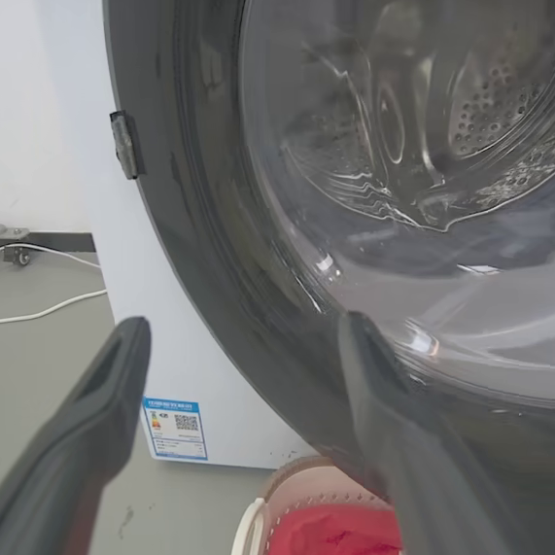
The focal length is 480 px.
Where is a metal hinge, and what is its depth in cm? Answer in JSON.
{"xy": [121, 125], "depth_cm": 33.2}
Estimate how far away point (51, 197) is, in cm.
109.0
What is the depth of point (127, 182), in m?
0.39
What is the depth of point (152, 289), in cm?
45.5
